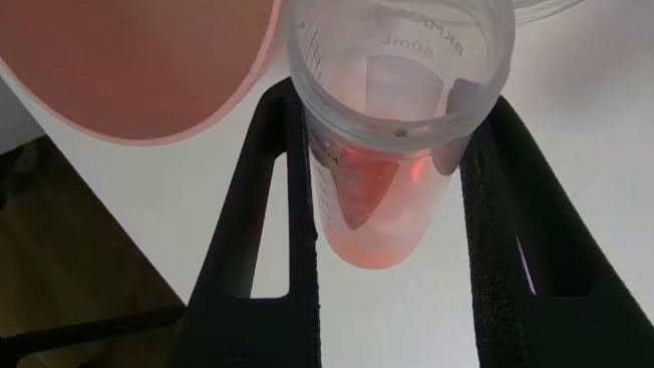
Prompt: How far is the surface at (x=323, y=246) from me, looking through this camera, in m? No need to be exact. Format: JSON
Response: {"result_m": 0.32}

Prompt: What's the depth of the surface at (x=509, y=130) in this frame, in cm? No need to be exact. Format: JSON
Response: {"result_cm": 11}

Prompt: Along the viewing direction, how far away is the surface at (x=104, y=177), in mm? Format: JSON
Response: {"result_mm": 373}

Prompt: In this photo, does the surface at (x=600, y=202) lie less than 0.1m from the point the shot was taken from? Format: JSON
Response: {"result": false}

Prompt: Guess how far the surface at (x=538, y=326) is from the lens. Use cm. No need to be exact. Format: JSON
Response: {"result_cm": 8}

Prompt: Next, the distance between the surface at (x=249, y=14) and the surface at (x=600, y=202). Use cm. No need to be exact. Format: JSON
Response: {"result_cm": 16}

